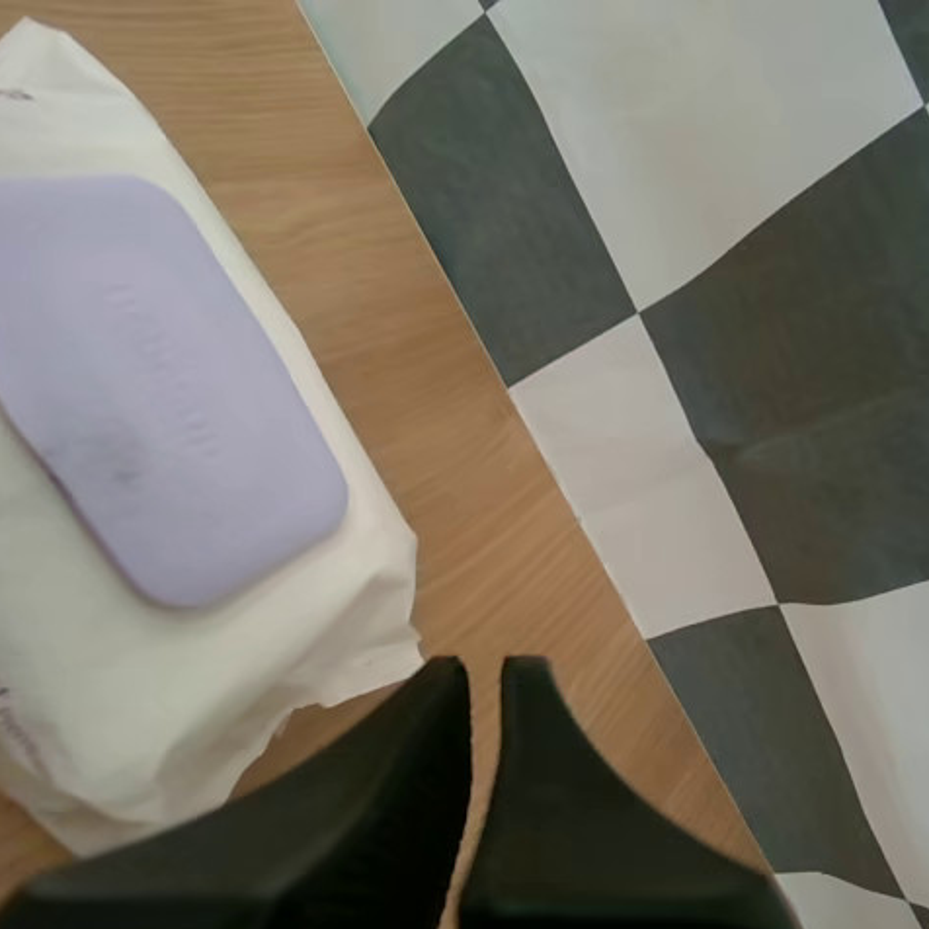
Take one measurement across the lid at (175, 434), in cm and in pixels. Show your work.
Physical size ≈ 11.3 cm
Edge pixels: (9, 180), (266, 573)
Apparent size = √((266 − 9)² + (573 − 180)²) = 470 px
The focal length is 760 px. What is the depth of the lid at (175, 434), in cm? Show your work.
Distance from the camera = focal length × physical size ÷ apparent size = 760 × 11.3 ÷ 470 = 18.3 cm
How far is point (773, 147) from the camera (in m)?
0.28
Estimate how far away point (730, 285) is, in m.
0.32
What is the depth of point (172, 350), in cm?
19.2
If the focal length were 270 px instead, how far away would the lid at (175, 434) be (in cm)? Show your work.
Distance from the camera = focal length × physical size ÷ apparent size = 270 × 11.3 ÷ 470 = 6.5 cm
